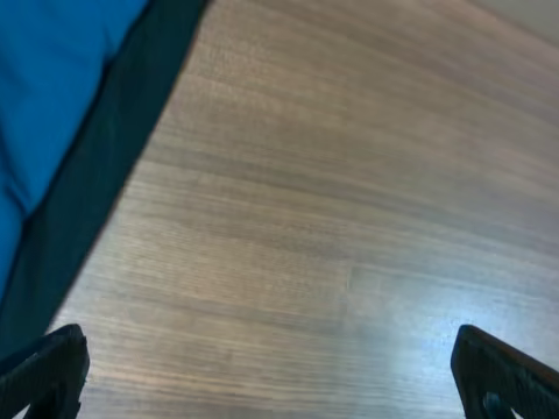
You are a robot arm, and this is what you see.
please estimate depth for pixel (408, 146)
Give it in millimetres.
314 millimetres, roughly.

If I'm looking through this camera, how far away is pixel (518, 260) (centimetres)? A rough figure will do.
Its depth is about 33 centimetres.

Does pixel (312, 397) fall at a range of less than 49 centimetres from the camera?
yes

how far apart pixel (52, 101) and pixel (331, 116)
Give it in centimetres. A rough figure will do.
About 19 centimetres, straight-line.

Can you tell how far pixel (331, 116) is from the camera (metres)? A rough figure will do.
Its depth is about 0.29 metres.

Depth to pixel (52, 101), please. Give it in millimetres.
215 millimetres, roughly.

